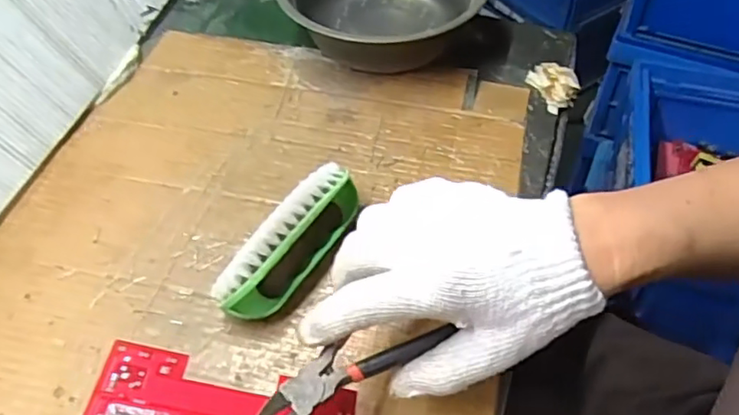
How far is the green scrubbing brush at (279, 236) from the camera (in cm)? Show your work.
Edge pixels: (348, 171), (226, 314)
Physical size across the line of sight ≈ 12.5 cm
Size in pixels = √((348 - 226)² + (314 - 171)²) = 188 px
Focal length ≈ 600 px
Depth = focal length · physical size / size in pixels = 600 · 12.5 / 188 = 39.9 cm
